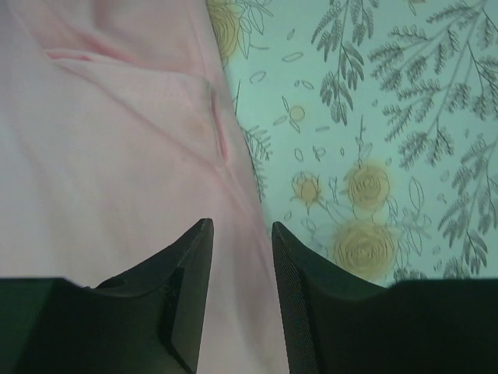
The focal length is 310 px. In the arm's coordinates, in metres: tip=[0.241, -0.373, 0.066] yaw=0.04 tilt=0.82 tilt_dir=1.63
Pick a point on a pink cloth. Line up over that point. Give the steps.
Pink cloth: at (123, 147)
Going straight down, the gripper lands at: (243, 213)
Offset right in the image ≈ -0.077 m
Offset up in the image ≈ 0.042 m
Image right, in the arm's axes = (cos(yaw), sin(yaw)) = (cos(0.04), sin(0.04)) = (0.999, 0.040)
Image up, in the arm's axes = (-sin(yaw), cos(yaw)) = (-0.040, 0.999)
Move = offset right * image right + offset up * image up = -0.077 * (0.999, 0.040) + 0.042 * (-0.040, 0.999) = (-0.079, 0.039) m
New position = tip + move = (0.241, -0.373) + (-0.079, 0.039) = (0.162, -0.334) m
Distance to move = sqrt((-0.079)^2 + 0.039^2) = 0.088 m
Lined up before the move (within 0.02 m)? 0.088 >= 0.02, so no
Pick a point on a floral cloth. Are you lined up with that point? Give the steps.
Floral cloth: at (366, 99)
Going straight down, the gripper lands at: (243, 213)
Offset right in the image ≈ 0.077 m
Offset up in the image ≈ 0.072 m
Image right, in the arm's axes = (cos(yaw), sin(yaw)) = (cos(0.04), sin(0.04)) = (0.999, 0.040)
Image up, in the arm's axes = (-sin(yaw), cos(yaw)) = (-0.040, 0.999)
Move = offset right * image right + offset up * image up = 0.077 * (0.999, 0.040) + 0.072 * (-0.040, 0.999) = (0.074, 0.075) m
New position = tip + move = (0.241, -0.373) + (0.074, 0.075) = (0.315, -0.298) m
Distance to move = sqrt(0.074^2 + 0.075^2) = 0.105 m
Lined up (within 0.02 m)? 0.105 >= 0.02, so no
